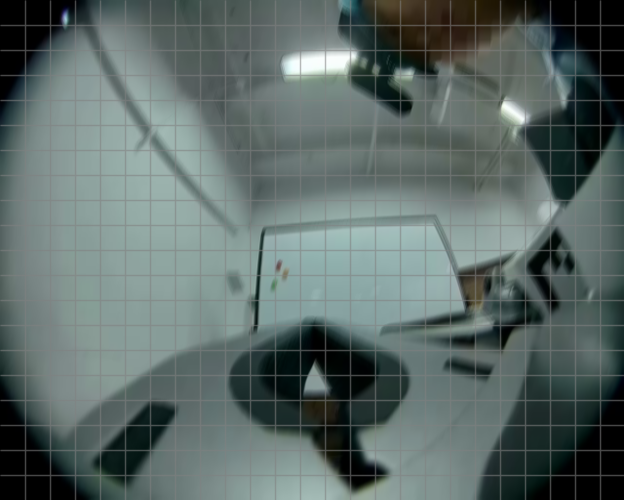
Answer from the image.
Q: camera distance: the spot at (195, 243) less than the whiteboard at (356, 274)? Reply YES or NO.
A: NO.
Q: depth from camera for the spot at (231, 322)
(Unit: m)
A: 1.23 metres.
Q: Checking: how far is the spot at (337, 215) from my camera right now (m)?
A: I'd say 1.69 metres.
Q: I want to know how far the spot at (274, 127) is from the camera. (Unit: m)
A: The spot at (274, 127) sits about 1.47 metres away.
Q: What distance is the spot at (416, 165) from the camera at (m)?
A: Maybe 1.81 metres.
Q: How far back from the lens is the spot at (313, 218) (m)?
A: About 1.70 metres.
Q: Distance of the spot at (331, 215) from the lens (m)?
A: The spot at (331, 215) sits about 1.69 metres away.
